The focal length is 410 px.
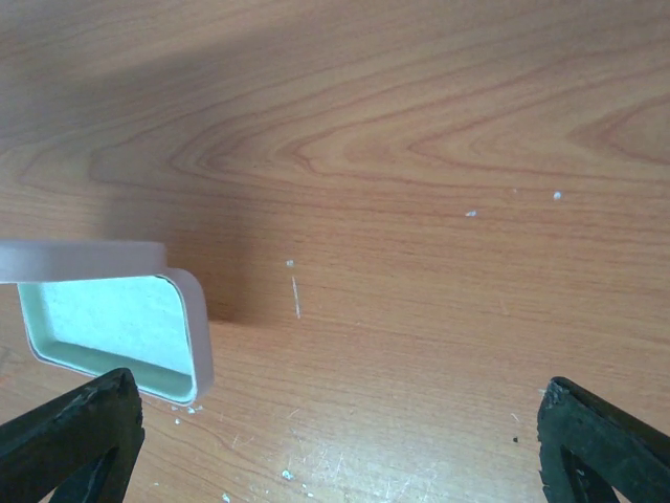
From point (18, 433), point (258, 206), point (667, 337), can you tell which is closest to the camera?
point (18, 433)

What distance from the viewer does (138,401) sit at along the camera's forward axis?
0.092m

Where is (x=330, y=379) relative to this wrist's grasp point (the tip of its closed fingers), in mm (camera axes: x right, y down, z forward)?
(-4, 39, 128)

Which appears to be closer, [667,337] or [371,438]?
[667,337]

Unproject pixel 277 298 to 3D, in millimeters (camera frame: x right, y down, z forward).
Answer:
(-33, 28, 239)

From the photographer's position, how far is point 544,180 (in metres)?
0.173

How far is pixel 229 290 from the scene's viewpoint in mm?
256

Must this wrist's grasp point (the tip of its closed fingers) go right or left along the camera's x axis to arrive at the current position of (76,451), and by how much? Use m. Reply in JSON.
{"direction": "left", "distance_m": 0.048}

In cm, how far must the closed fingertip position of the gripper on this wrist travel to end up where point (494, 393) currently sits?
11.8

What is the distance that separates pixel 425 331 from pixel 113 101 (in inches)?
11.05

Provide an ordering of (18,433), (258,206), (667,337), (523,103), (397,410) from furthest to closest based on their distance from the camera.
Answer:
1. (258,206)
2. (397,410)
3. (523,103)
4. (667,337)
5. (18,433)

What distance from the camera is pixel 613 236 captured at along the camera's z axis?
16.2 centimetres

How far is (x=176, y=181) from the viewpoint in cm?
27.6

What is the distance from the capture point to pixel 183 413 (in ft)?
0.913

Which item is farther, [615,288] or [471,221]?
[471,221]

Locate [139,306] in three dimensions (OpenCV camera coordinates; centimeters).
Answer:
(-10.7, 3.1, 22.4)

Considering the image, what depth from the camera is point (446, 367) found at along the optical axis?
0.194 metres

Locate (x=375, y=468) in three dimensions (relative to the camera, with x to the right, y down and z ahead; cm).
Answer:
(2.1, 11.5, 21.3)

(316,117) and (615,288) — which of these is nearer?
(615,288)

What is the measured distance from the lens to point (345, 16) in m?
0.214

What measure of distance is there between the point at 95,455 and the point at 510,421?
0.166 meters

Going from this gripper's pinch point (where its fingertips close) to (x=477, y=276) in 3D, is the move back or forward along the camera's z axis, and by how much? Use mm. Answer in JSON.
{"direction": "forward", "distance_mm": 91}

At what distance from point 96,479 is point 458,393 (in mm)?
155

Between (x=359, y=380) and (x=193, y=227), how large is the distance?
146 millimetres

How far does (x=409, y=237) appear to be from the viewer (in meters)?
0.201

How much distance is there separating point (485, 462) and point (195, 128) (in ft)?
0.827

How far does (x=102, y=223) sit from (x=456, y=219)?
268 millimetres
